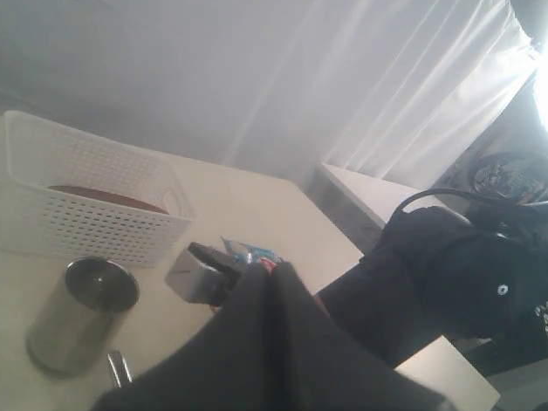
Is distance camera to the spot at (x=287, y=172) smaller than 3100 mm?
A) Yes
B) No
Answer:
A) Yes
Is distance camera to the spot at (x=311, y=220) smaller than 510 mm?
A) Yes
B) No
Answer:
B) No
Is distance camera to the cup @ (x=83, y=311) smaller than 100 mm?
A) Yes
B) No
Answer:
B) No
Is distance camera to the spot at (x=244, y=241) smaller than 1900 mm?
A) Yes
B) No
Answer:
A) Yes
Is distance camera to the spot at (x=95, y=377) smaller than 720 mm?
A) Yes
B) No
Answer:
A) Yes
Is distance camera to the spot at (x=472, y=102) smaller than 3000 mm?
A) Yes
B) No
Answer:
A) Yes
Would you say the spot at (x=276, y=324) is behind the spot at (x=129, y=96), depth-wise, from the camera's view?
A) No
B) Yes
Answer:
A) No
